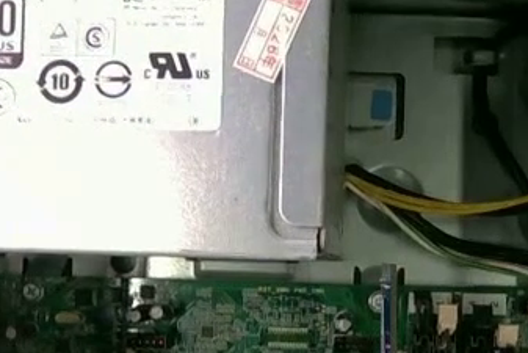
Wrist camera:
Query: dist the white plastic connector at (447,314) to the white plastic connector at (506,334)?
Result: Approx. 2.2 cm
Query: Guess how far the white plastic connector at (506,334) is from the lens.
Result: Approx. 21.4 cm
